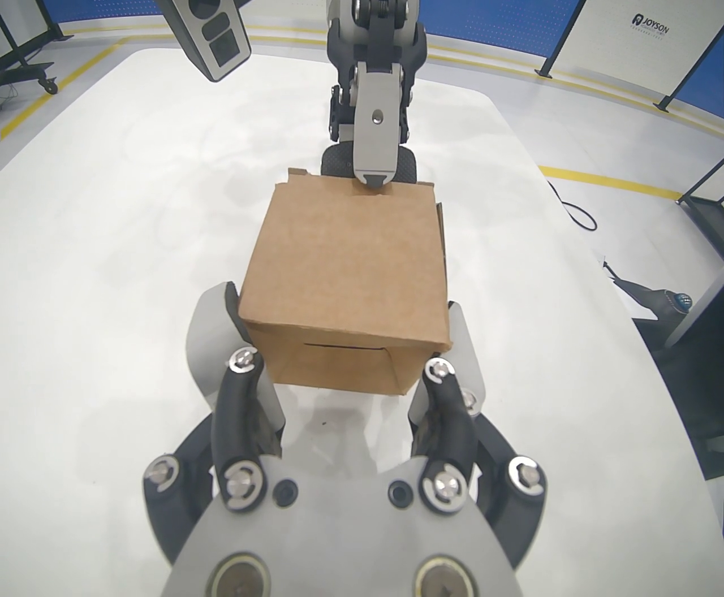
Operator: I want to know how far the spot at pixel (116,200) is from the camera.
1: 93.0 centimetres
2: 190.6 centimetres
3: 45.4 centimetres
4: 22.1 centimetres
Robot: 4: 22.1 centimetres
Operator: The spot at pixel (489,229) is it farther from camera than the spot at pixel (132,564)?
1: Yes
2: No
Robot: 1: Yes
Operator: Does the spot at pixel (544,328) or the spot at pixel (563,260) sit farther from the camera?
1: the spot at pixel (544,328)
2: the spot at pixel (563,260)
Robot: 2: the spot at pixel (563,260)
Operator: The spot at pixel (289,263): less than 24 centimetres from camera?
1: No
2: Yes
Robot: 2: Yes
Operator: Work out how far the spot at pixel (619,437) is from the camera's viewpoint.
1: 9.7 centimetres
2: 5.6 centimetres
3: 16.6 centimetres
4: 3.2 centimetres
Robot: 3: 16.6 centimetres
